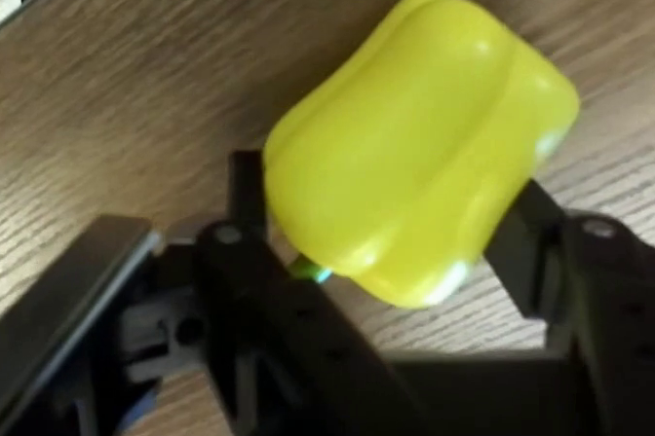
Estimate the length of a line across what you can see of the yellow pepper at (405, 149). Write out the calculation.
Actual size ≈ 4.6 cm
Opposite edges: (317, 87), (501, 217)
Size in the image = sqrt((501 - 317)^2 + (217 - 87)^2) = 225 px
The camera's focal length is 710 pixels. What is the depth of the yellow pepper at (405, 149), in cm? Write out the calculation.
Distance from the camera = focal length * actual size / size in the image = 710 * 4.6 / 225 = 14.5 cm
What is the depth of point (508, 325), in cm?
19.9
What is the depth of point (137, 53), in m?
0.166
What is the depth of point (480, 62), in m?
0.138
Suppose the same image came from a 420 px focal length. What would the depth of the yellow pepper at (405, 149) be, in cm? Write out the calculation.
Distance from the camera = focal length * actual size / size in the image = 420 * 4.6 / 225 = 8.6 cm
